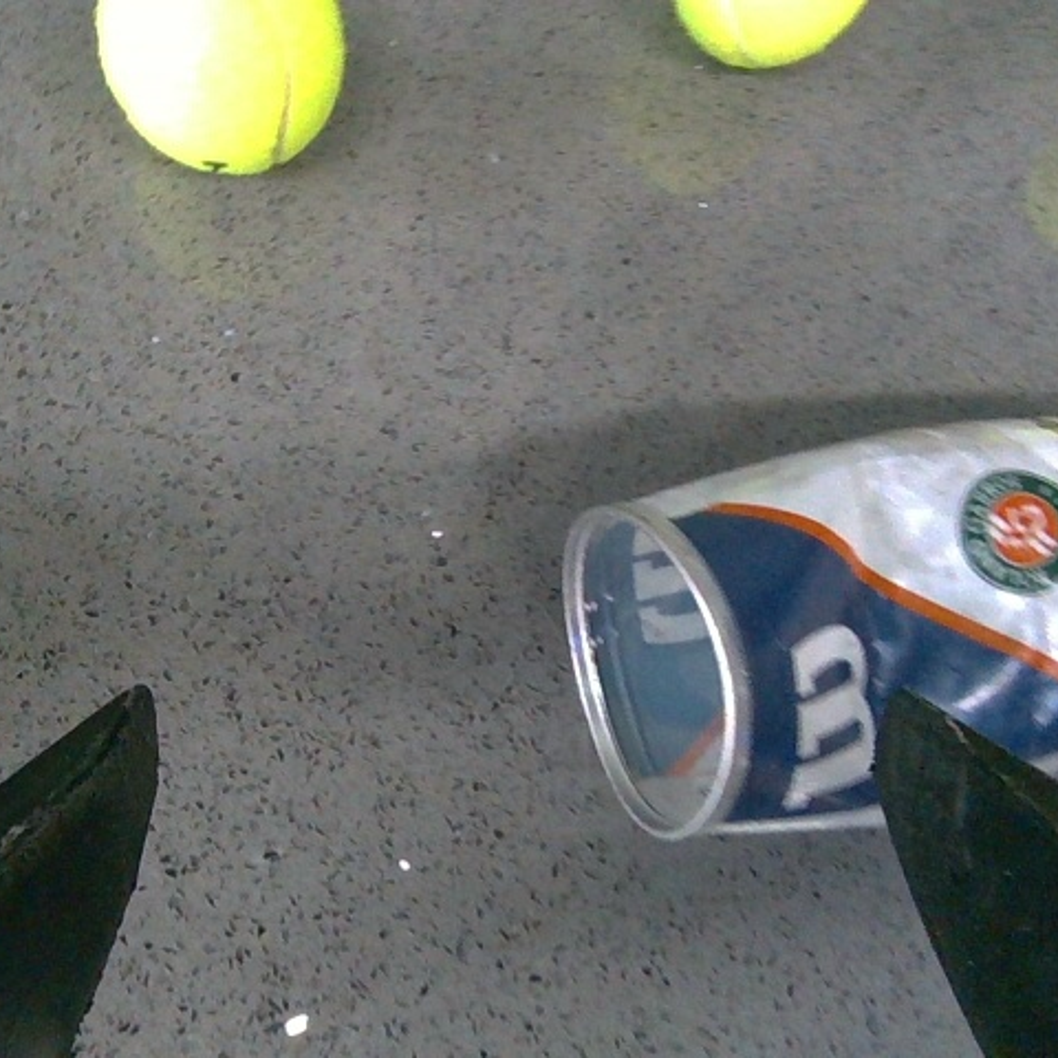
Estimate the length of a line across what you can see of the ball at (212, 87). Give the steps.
Physical size ≈ 6.0 cm
Edges: (111, 87), (338, 87)
Apparent size = 338 - 111 = 227 px
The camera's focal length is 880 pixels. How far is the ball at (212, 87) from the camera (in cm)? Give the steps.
Distance = focal length * physical size / apparent size = 880 * 6.0 / 227 = 23.3 cm
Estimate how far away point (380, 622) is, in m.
0.227
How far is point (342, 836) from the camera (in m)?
0.208
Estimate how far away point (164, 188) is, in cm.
25.9
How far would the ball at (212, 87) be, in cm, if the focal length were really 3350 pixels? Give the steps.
Distance = focal length * physical size / apparent size = 3350 * 6.0 / 227 = 88.5 cm
